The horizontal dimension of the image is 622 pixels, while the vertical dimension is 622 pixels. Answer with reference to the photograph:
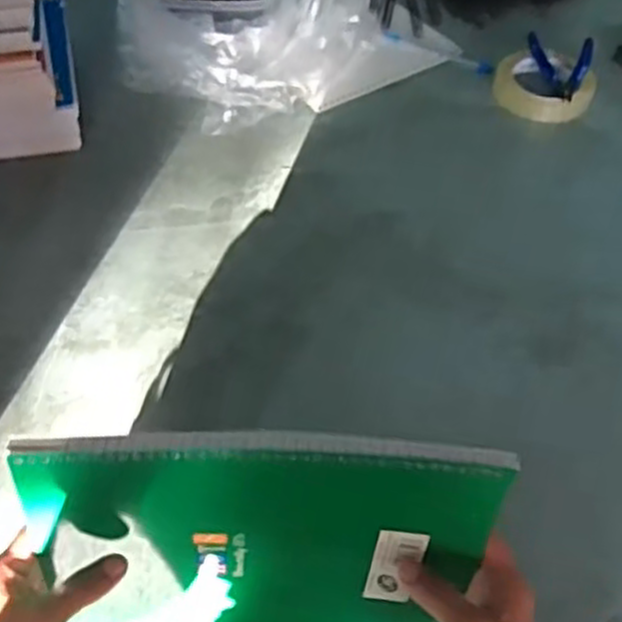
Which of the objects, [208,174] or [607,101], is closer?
[208,174]

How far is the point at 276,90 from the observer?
2.782 ft

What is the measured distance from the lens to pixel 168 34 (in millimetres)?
858

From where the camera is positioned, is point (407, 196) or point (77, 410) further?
point (407, 196)

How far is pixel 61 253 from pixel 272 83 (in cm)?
29.7

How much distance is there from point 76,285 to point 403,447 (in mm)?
409

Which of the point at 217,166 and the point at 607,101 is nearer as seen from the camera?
the point at 217,166

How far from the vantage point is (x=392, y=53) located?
0.949 m

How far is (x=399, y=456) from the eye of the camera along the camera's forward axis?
38.1cm

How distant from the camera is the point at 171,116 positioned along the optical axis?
2.802 ft

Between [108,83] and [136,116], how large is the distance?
6.7 centimetres

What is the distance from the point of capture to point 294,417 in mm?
620

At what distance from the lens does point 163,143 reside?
2.713 feet

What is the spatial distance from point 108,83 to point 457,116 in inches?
15.23

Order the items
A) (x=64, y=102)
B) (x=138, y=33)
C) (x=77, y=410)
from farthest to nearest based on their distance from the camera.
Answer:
(x=138, y=33), (x=64, y=102), (x=77, y=410)

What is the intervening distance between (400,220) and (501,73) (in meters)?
0.267

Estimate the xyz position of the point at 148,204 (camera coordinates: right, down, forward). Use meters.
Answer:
(-0.161, -0.103, 0.764)

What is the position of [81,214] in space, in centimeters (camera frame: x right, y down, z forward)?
(-22.3, -9.2, 74.4)

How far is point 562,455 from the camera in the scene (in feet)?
2.028

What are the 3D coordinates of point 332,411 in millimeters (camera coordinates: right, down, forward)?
(16, 83, 628)

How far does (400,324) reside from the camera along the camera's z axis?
0.686 meters

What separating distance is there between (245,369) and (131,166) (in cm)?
28.5

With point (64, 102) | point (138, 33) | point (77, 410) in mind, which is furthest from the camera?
point (138, 33)
